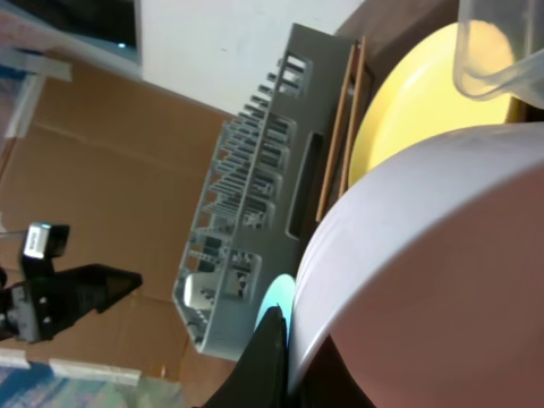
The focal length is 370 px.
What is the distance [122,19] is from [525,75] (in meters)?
0.909

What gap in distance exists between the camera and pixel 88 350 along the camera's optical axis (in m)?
1.004

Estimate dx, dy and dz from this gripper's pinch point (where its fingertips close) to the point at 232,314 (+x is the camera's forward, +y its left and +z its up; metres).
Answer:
(0.359, 0.051, -0.101)

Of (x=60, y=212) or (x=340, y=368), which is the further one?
(x=60, y=212)

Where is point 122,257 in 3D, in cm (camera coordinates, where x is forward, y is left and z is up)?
(104.2, 41.4, -15.0)

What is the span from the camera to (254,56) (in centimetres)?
80.6

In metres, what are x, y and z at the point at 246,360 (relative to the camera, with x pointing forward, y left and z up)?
(0.069, 0.005, -0.029)

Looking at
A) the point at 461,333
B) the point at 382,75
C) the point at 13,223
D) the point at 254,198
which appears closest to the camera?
the point at 461,333

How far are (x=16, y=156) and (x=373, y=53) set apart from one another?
0.932m

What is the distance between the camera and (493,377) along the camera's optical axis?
0.125 metres

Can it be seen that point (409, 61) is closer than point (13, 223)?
Yes

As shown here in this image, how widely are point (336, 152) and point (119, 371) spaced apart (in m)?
0.911

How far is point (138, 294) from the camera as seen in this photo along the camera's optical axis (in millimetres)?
1052

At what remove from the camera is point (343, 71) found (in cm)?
52.3

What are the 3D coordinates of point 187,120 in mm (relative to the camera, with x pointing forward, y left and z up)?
(1122, 254, 252)

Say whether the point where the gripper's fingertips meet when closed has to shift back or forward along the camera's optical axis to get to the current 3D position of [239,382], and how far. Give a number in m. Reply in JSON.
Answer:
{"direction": "back", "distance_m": 0.032}

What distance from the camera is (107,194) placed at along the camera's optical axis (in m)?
1.035

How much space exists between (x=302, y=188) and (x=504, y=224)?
38.4 centimetres

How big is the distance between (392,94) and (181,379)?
3.061ft

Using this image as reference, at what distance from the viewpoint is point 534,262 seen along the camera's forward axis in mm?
113

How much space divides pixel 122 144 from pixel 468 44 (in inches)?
41.13

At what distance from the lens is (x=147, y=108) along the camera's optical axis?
1.084 meters

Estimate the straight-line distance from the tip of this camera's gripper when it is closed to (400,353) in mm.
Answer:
55

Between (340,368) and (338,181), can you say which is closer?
(340,368)

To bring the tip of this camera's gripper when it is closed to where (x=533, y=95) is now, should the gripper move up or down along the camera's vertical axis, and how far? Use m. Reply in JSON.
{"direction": "up", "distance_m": 0.076}

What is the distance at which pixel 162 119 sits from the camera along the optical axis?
3.599 ft

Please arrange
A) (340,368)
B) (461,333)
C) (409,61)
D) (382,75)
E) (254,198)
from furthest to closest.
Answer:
(254,198), (382,75), (409,61), (461,333), (340,368)
